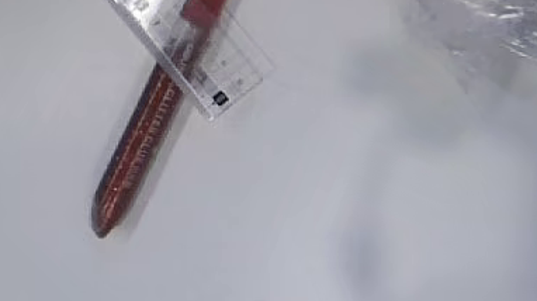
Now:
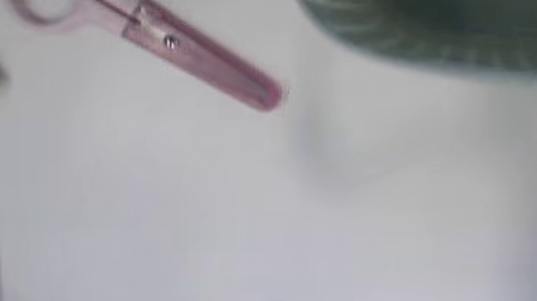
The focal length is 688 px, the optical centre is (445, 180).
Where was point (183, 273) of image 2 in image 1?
[420, 66]
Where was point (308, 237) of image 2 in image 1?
out of view
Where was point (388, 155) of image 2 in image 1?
out of view
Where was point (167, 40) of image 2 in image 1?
out of view
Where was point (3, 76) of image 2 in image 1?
out of view
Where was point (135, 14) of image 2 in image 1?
out of view
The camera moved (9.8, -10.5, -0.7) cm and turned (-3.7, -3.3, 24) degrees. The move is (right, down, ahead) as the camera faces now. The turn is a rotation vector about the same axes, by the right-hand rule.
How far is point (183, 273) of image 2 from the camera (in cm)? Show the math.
Same point in image 1: (420, 66)
Lens distortion: small
Without the rotation = (420, 66) rotated by (3.7, 3.3, -24) degrees = (405, 34)
Shift in y = 34 - 273 = -239 px
Pixels from centre = 34 - 180 = -146 px
Depth = (focal length · move down - pixels from centre · move ahead) / shift = (688 · (-10.5) - (-146) · (-0.7)) / (-239) = (-7224 - 102.2) / (-239) = -7326.2 / (-239) = 30.7 cm
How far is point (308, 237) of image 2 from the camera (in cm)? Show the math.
Same point in image 1: out of view, so can't triangulate
Depth ≈ 30.3 cm
